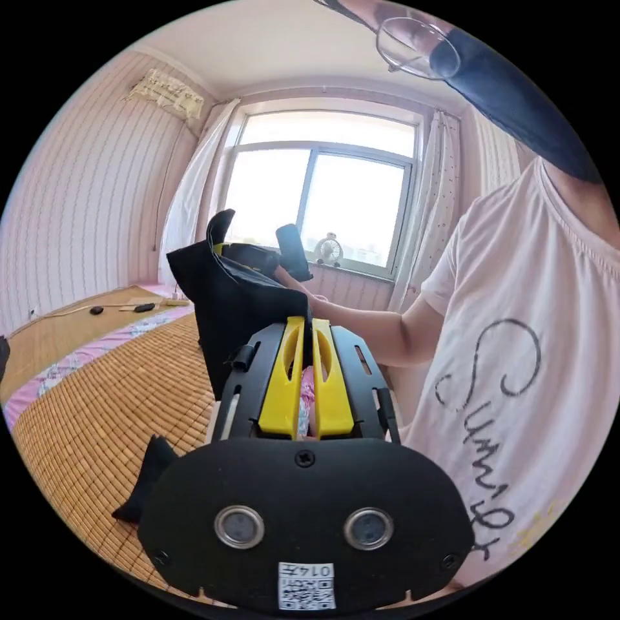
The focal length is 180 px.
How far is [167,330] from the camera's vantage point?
791 mm

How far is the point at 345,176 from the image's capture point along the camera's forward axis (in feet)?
4.67

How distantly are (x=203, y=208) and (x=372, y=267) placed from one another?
1.91 m

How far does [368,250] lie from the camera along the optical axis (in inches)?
63.64

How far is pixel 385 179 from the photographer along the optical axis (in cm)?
135.7

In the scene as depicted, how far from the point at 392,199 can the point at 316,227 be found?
0.79 m

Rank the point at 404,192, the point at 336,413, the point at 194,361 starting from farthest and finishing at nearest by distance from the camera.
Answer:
1. the point at 404,192
2. the point at 194,361
3. the point at 336,413

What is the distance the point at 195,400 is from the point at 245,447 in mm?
621

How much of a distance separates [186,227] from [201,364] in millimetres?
1711

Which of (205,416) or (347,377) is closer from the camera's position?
(347,377)

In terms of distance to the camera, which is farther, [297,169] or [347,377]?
[297,169]

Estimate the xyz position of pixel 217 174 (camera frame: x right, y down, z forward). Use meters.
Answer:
(-1.032, -1.540, 1.469)

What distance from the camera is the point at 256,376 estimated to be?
7.7 cm

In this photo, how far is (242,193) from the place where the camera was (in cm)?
165.2

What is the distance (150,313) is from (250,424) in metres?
1.31

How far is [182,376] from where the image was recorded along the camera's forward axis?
0.57 meters

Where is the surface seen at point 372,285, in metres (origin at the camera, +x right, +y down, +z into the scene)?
(0.575, -0.282, 1.641)

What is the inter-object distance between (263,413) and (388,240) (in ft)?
5.98

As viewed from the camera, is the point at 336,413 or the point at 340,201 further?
the point at 340,201

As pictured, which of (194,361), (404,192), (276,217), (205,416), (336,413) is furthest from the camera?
(276,217)

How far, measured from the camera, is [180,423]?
39.4 cm

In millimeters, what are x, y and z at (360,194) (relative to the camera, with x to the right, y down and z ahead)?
(460, -1138, 1457)

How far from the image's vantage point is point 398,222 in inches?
57.47
